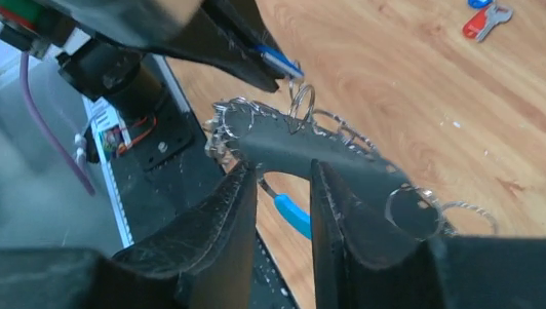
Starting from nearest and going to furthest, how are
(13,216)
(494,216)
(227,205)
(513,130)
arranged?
(227,205)
(494,216)
(513,130)
(13,216)

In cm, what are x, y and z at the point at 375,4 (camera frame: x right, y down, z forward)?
(12.4, -18.2, 51.7)

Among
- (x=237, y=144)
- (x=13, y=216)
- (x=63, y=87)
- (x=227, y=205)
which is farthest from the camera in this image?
(x=63, y=87)

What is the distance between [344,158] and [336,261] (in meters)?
0.106

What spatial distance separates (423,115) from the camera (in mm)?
423

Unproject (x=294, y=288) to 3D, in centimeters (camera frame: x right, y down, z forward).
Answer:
(1.9, 11.5, 39.1)

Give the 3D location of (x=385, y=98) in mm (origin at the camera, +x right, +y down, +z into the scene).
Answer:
(116, -59, 449)

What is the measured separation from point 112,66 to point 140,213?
161mm

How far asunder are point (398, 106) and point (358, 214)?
14.38 inches

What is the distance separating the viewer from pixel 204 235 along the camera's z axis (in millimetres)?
85

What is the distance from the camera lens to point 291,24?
0.554 meters

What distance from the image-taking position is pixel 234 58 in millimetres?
156

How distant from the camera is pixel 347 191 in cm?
11.0

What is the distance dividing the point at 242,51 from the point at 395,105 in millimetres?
314

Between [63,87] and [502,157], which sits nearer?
[502,157]

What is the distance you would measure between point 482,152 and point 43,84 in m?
0.635

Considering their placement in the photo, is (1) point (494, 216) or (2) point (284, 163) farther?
(1) point (494, 216)

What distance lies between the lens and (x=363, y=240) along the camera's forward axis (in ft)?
0.261

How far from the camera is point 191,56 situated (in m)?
0.141

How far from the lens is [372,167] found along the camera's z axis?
0.604 feet

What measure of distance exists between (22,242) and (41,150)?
13.3cm

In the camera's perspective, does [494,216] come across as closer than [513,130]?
Yes

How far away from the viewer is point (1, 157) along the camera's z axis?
0.632 metres
